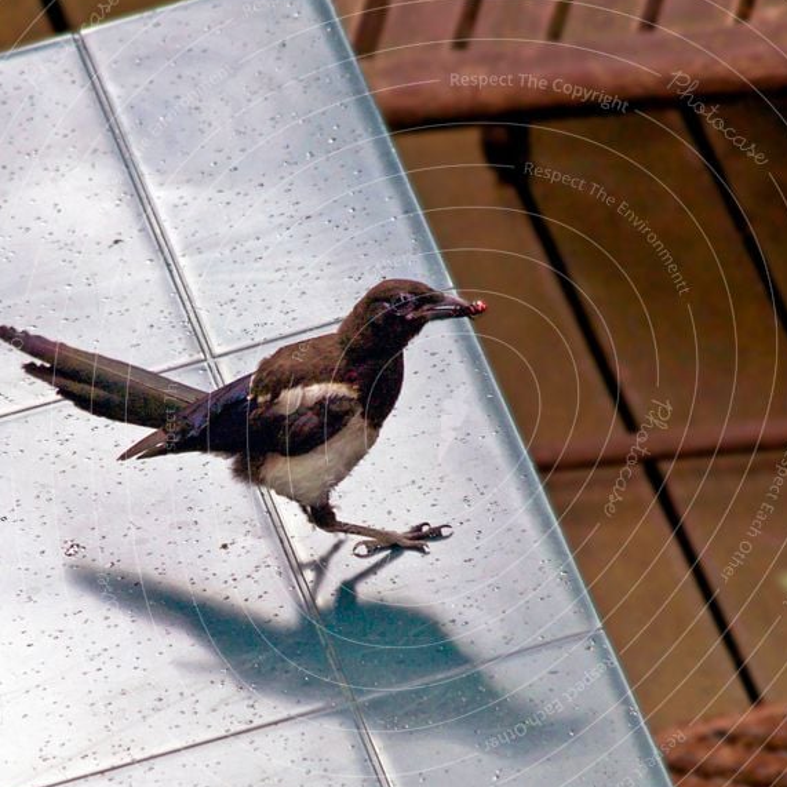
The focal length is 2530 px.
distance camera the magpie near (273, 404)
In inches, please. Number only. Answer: 67
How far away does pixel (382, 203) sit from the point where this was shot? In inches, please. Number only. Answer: 76
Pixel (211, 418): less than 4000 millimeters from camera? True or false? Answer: True
